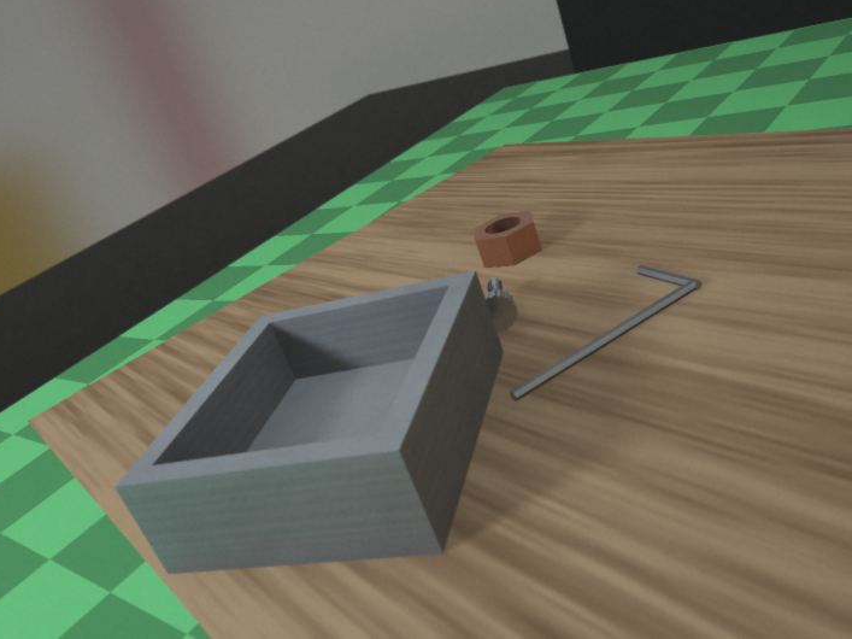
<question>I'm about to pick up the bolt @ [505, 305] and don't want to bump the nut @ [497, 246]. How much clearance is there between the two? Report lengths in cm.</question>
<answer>3</answer>
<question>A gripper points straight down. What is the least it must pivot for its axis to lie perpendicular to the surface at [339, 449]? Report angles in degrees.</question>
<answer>0</answer>
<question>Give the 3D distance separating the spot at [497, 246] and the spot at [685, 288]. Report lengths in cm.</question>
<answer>9</answer>
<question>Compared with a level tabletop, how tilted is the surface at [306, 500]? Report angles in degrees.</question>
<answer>90</answer>
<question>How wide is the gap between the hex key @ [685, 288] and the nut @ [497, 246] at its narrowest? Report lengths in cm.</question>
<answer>6</answer>
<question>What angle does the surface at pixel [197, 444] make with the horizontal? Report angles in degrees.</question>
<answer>90</answer>
